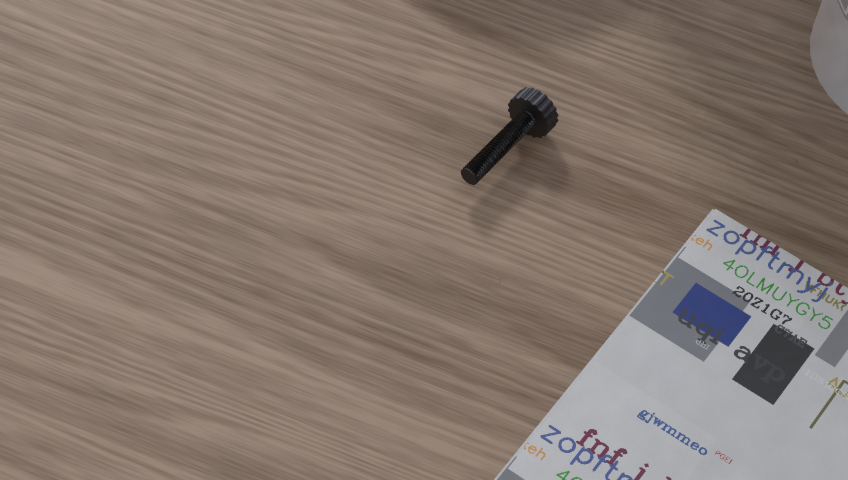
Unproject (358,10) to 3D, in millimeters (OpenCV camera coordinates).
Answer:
(-26, -92, 874)

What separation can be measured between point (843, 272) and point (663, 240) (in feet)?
0.225

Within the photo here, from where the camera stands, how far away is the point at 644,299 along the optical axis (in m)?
0.786

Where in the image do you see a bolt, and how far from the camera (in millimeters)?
(524,121), 832 millimeters

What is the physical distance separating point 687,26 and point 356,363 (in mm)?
214

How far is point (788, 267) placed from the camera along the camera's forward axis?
800 millimetres

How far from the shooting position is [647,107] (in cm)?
85.9

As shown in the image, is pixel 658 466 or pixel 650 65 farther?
pixel 650 65

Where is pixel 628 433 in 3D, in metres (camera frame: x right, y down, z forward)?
(0.070, 0.067, 0.753)

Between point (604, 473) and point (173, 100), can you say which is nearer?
point (604, 473)

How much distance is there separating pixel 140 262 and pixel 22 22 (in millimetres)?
124

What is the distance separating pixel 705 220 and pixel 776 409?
83mm

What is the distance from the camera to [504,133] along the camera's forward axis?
82.8 centimetres

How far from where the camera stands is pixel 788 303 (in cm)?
79.1

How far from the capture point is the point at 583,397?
76.0 cm

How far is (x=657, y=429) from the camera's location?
755mm

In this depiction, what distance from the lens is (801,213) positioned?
83.5 centimetres

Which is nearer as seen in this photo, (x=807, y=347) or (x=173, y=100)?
(x=807, y=347)
